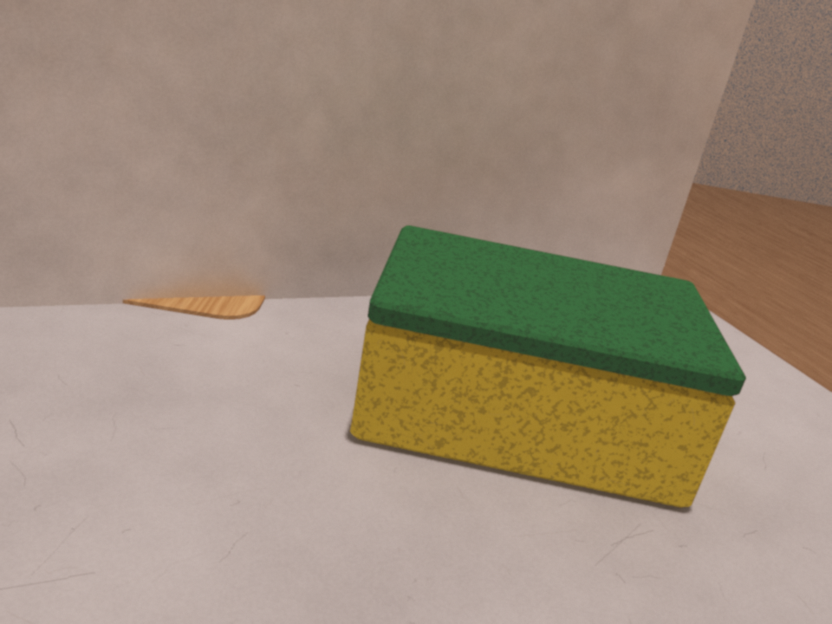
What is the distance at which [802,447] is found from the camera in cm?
21.9

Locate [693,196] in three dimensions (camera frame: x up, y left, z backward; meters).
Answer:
(0.593, -1.423, -3.710)

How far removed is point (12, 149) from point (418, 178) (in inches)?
4.82

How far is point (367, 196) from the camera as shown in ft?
0.804

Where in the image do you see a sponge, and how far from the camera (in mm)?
(544, 367), 170 mm

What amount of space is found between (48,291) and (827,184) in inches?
176.45

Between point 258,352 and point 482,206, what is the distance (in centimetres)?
9.9

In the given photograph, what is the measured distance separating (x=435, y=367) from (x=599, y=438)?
0.043 m

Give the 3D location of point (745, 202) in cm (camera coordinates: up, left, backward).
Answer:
(57.2, -172.0, -377.6)

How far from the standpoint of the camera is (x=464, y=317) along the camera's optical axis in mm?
168

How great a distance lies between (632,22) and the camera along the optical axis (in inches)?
9.94

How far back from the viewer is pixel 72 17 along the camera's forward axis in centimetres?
18.9

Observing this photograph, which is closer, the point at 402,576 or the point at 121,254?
the point at 402,576

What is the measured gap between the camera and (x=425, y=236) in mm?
212

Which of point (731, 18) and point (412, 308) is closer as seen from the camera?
point (412, 308)

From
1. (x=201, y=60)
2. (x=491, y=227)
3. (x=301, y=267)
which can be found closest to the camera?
(x=201, y=60)

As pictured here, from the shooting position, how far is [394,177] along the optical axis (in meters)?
0.246

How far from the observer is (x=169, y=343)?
0.214m
